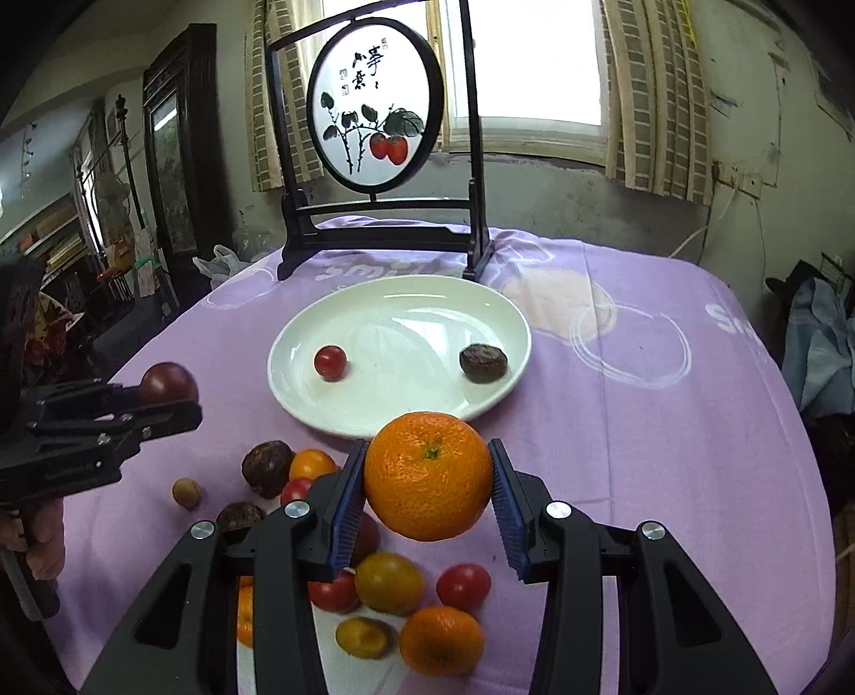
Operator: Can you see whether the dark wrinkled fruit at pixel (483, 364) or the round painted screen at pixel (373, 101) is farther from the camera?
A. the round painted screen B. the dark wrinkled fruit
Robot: A
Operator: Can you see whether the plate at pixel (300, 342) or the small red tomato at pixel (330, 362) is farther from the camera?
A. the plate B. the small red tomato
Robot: A
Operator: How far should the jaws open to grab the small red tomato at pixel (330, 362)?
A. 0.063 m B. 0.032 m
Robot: B
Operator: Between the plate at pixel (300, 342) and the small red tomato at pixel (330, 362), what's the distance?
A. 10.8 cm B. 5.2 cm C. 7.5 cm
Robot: C
